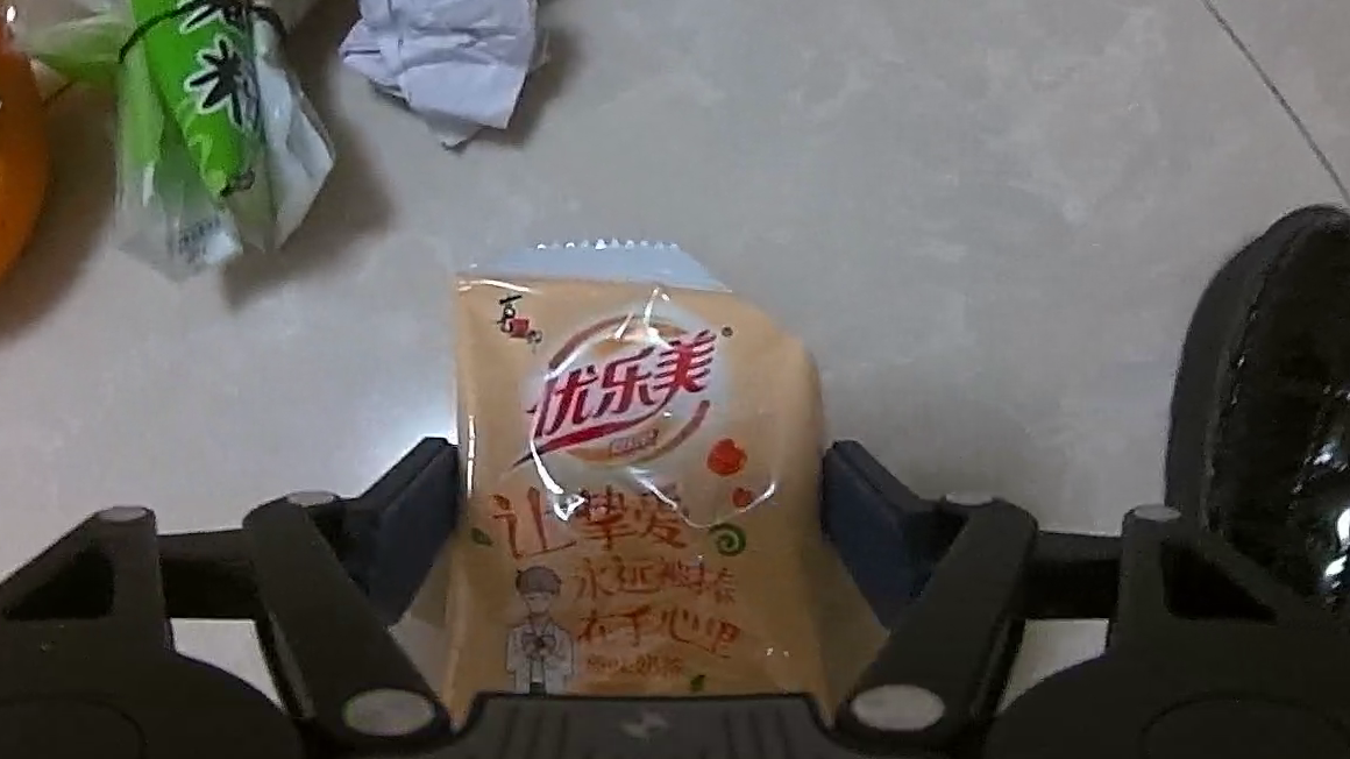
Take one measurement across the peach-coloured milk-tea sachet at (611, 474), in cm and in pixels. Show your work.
True span ≈ 5.7 cm
Edge pixels: (465, 477), (820, 472)
Span in the image = √((820 - 465)² + (477 - 472)²) = 355 px
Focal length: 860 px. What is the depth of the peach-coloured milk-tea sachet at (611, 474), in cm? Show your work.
Depth = focal length · true span / span in the image = 860 · 5.7 / 355 = 13.8 cm
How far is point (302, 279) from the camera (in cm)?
17.1
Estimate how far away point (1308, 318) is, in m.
0.144
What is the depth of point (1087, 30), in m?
0.192
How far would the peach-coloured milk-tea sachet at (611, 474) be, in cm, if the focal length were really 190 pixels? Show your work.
Depth = focal length · true span / span in the image = 190 · 5.7 / 355 = 3.1 cm
